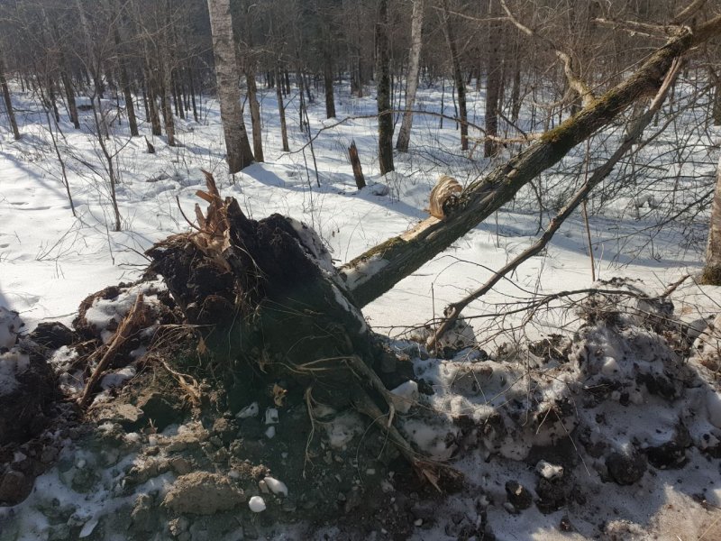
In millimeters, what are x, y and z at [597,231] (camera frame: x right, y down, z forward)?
(2712, -449, 5227)

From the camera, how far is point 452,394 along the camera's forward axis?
2.08m

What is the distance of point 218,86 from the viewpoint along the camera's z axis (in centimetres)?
851

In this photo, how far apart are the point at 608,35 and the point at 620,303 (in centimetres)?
381

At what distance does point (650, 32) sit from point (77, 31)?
11700 millimetres

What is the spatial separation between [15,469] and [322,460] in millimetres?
1079

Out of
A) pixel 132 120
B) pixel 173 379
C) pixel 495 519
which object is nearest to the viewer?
pixel 495 519

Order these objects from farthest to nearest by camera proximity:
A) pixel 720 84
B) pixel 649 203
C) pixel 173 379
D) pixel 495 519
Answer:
pixel 649 203, pixel 720 84, pixel 173 379, pixel 495 519

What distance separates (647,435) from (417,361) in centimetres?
105

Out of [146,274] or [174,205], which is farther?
[174,205]

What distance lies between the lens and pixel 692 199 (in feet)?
20.6

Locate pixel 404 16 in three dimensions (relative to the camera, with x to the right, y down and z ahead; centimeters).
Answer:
(145, -844, 1516)

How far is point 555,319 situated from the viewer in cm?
321

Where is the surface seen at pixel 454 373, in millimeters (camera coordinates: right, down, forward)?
(445, 488, 2154)

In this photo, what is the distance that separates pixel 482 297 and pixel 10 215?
230 inches

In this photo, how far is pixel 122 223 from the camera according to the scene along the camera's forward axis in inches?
226

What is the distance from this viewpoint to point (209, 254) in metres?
2.10

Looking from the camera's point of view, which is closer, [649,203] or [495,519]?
[495,519]

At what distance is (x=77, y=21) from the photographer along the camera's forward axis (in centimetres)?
1548

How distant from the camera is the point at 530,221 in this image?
227 inches

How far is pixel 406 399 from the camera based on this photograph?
192cm

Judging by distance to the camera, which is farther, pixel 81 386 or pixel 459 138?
pixel 459 138

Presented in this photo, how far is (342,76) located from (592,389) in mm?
35924
